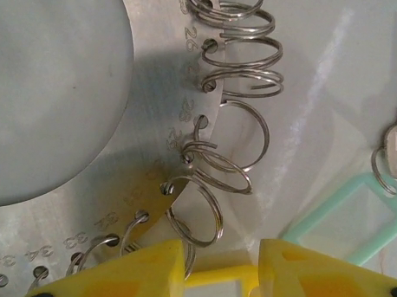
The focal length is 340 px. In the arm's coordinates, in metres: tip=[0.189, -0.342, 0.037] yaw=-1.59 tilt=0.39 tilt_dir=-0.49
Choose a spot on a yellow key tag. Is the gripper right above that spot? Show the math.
Yellow key tag: at (216, 272)
Going straight down, the gripper lands at: (211, 230)
Error right in the picture ≈ 0.001 m
Error up in the picture ≈ -0.015 m
Picture right, in the arm's axes = (cos(yaw), sin(yaw)) = (cos(-1.59), sin(-1.59)) = (-0.019, -1.000)
Picture up, in the arm's axes = (-sin(yaw), cos(yaw)) = (1.000, -0.019)
Move = error right × picture right + error up × picture up = 0.001 × (-0.019, -1.000) + (-0.015) × (1.000, -0.019) = (-0.015, -0.001) m
Target = tip + move = (0.189, -0.342) + (-0.015, -0.001) = (0.174, -0.343) m
Length of the move = √((-0.015)² + (-0.001)²) = 0.015 m
Lined up (within 0.02 m)? 0.015 < 0.02, so yes
